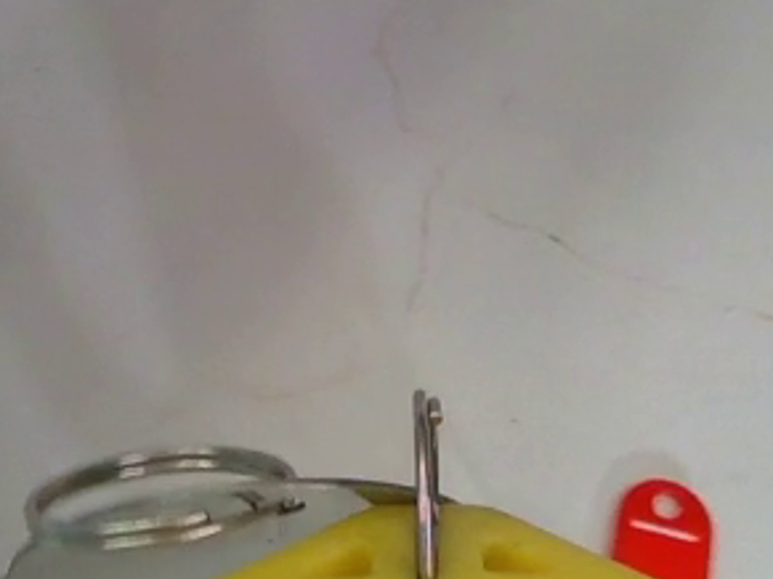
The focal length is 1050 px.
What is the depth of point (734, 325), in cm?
26.5
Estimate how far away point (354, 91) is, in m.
0.29
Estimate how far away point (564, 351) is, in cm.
25.8
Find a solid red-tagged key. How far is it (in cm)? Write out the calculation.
Pixel: (662, 535)
Edge pixels: (619, 510), (709, 550)
Size in pixels = √((709 - 619)² + (550 - 510)²) = 98 px
True size ≈ 2.1 cm
Depth = focal length × true size / size in pixels = 1050 × 2.1 / 98 = 22.5 cm
